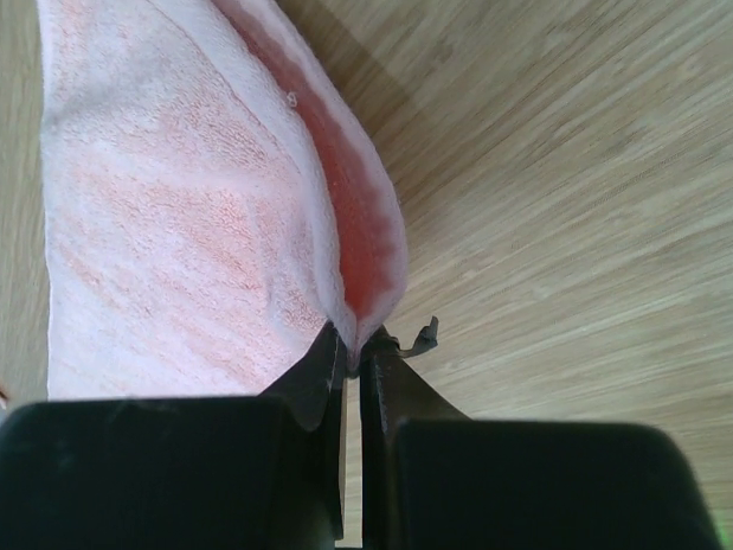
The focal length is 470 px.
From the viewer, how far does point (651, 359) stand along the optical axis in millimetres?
171

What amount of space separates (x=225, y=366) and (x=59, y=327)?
14.8cm

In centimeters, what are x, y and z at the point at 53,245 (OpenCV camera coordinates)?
(-18.3, -1.7, 26.7)

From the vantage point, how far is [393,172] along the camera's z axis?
160 millimetres

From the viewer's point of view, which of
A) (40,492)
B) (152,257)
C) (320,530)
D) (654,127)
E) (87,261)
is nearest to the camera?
(40,492)

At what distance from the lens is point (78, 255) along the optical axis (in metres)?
0.265

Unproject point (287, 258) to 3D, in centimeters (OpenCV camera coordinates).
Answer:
(-3.4, -0.7, 19.8)

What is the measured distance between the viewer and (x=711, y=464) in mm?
194

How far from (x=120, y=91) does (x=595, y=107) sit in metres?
0.165

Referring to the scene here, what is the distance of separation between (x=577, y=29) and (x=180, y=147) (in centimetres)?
14.1

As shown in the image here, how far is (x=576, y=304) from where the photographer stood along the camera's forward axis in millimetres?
167

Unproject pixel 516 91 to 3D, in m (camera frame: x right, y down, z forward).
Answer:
(0.042, -0.051, 0.128)

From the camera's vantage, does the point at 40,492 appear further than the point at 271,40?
No

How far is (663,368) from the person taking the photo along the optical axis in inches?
6.73

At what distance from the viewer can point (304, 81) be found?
0.144 m

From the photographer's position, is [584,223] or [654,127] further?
[584,223]

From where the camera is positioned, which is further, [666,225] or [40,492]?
[666,225]

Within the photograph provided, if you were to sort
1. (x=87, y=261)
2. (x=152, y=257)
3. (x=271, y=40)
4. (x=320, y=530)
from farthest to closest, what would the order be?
(x=87, y=261)
(x=152, y=257)
(x=271, y=40)
(x=320, y=530)

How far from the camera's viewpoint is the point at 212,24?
14.1 cm

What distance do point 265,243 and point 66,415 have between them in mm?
169

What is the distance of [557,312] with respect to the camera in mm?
173

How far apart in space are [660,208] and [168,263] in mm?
216

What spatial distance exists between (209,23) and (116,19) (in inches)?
1.63
